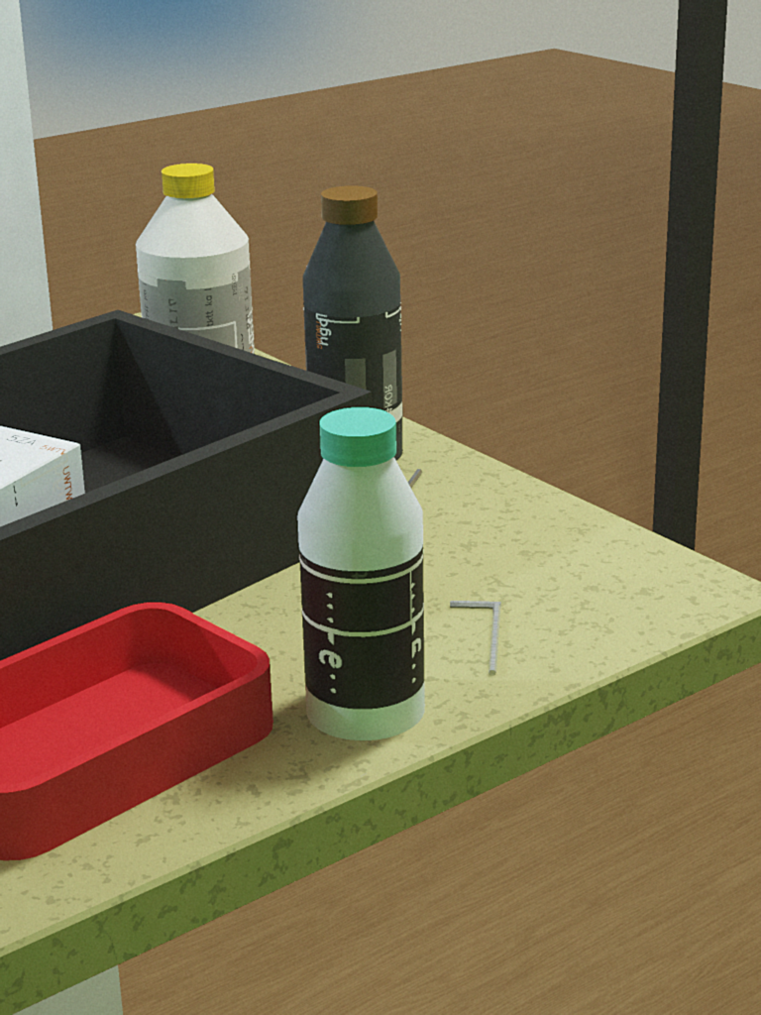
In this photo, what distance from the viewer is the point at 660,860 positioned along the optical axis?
2.179m

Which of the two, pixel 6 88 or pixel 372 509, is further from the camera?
pixel 6 88

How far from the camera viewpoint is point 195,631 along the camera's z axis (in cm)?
76.8

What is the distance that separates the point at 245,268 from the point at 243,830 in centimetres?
45.9

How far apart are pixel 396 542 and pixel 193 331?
15.03 inches

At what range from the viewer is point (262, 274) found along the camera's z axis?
438.8 centimetres

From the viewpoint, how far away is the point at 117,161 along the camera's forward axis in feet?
17.945

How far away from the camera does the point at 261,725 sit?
73.3 centimetres

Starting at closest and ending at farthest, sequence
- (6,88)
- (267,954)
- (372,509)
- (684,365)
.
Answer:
(372,509) < (6,88) < (267,954) < (684,365)

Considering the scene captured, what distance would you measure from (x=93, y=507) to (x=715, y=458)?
2.632m

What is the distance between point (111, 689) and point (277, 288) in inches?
140.20

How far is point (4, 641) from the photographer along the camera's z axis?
75.9cm

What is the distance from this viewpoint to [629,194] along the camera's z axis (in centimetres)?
499.3

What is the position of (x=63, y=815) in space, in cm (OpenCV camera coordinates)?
(-11.9, 11.6, 66.9)

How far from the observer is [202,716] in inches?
27.82

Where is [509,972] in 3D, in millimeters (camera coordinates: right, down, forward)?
(145, 522, 1996)

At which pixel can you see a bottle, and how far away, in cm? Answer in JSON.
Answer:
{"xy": [196, 262], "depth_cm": 102.8}

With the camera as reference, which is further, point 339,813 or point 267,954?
point 267,954
